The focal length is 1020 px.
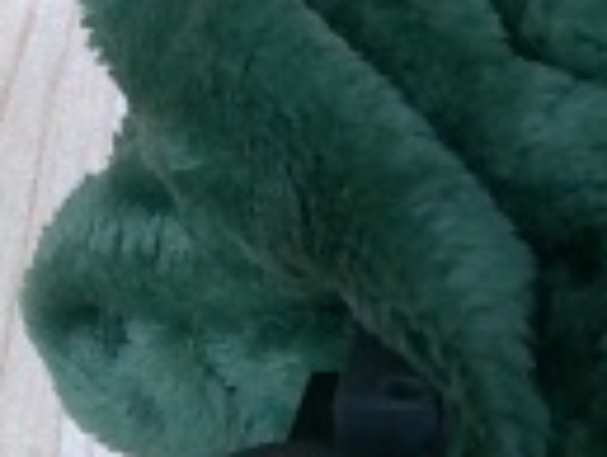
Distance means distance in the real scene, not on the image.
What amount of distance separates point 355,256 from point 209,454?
3.3 centimetres

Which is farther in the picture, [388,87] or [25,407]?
[25,407]

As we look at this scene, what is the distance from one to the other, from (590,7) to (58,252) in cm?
6.0

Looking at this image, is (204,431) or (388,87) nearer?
(388,87)

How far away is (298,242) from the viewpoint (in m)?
0.083

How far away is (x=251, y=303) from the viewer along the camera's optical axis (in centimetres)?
9.7

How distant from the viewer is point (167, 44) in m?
0.088

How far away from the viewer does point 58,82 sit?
0.167 meters

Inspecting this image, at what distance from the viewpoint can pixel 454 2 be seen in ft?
0.256

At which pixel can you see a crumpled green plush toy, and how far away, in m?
(524, 167), 0.073 m

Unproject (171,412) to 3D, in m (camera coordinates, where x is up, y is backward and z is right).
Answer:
(-0.018, -0.103, -0.012)

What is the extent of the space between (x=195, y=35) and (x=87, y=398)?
4.2 centimetres

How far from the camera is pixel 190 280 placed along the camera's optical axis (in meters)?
0.098

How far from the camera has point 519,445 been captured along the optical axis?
73 millimetres

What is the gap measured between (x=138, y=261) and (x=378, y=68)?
32 millimetres

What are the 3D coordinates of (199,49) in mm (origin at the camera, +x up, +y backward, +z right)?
(14, -85, -8)

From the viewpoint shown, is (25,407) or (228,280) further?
(25,407)

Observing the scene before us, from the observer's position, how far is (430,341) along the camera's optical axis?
0.076 metres
